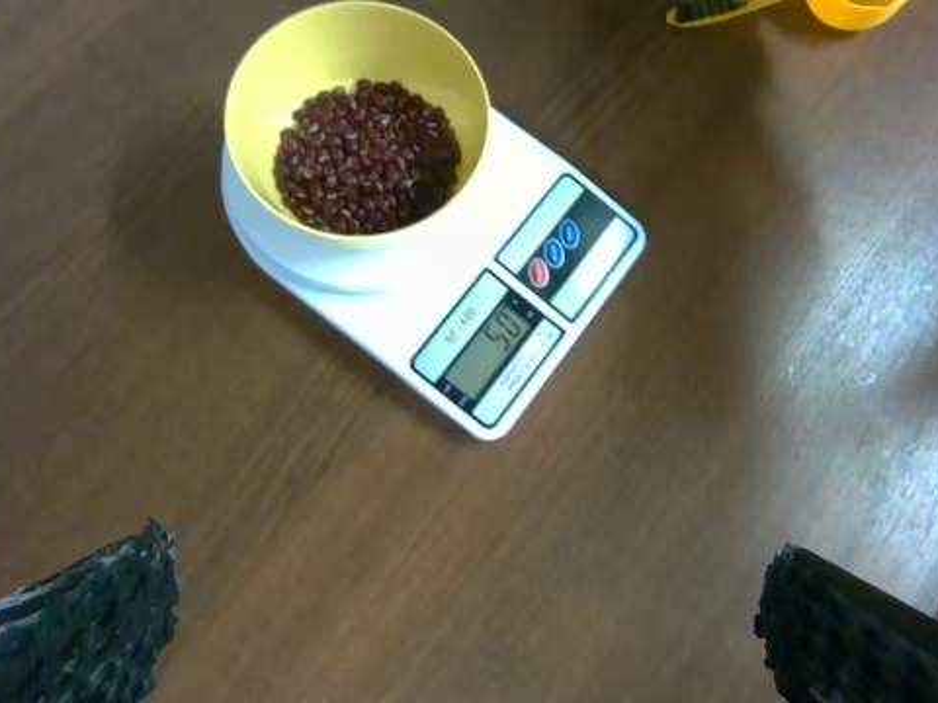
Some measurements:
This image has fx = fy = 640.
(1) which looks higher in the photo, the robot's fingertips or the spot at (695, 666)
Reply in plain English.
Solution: The robot's fingertips are higher in the photo.
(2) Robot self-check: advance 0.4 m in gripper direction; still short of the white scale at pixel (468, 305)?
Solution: no
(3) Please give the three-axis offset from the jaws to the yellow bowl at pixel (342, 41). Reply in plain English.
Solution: Looks like 0.068 m to the left, 0.073 m up and 0.279 m forward.
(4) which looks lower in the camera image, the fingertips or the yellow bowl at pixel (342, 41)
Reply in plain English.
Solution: The fingertips are lower in the camera image.
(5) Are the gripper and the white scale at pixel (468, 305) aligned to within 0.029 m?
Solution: no
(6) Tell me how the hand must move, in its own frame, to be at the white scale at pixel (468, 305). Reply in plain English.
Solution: The TCP reaches the white scale at pixel (468, 305) after a tool-frame translation of 0.006 m to the left, 0.054 m down and 0.242 m forward.
